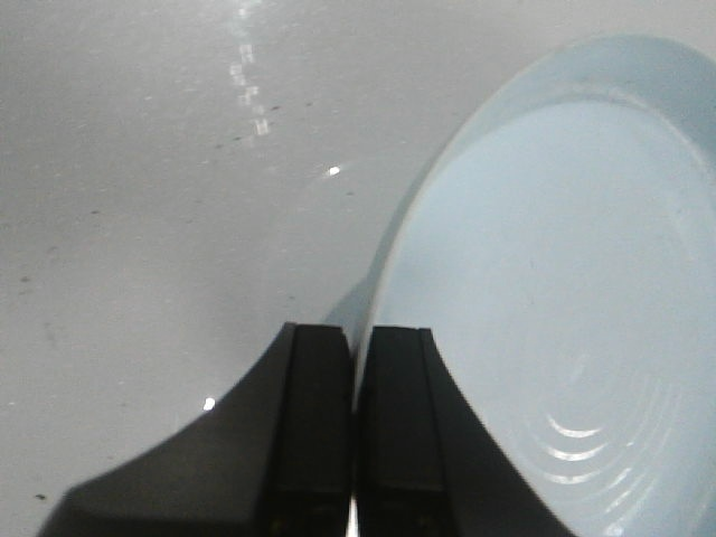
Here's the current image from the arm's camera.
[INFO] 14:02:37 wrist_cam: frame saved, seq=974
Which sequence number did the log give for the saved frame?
The log gives sequence number 974 for the saved frame.
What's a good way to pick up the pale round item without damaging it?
Grip the rim gently and keep it level.
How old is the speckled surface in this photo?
Can't tell from a photo.
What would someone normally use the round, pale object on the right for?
It looks like a plate or shallow dish, which is normally used for serving or holding food.
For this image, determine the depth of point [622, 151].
162 mm
